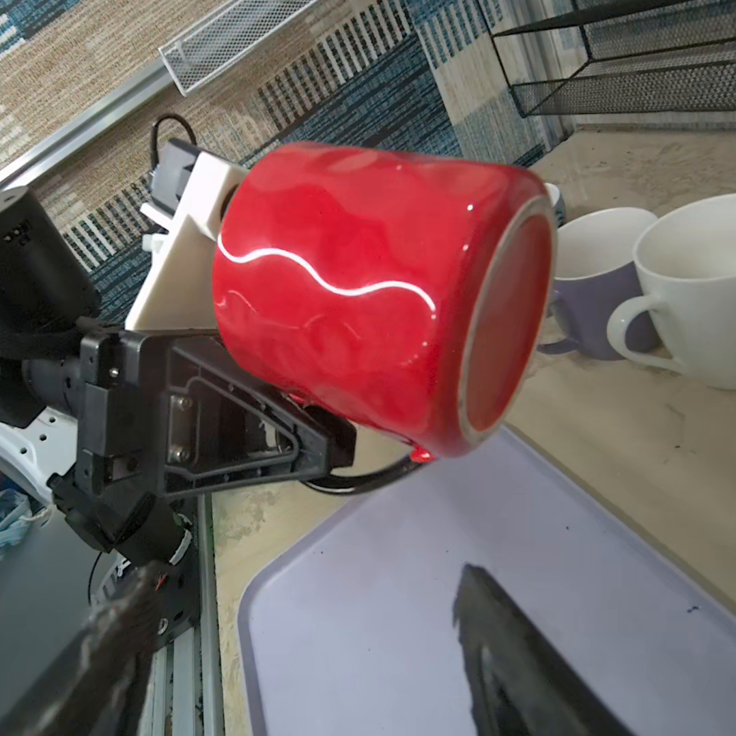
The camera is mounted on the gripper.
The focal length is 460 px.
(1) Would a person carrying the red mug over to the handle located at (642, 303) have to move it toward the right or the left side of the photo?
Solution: right
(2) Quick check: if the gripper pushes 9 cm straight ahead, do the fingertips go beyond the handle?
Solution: no
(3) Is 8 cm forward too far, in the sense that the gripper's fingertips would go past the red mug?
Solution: yes
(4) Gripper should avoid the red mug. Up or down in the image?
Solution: down
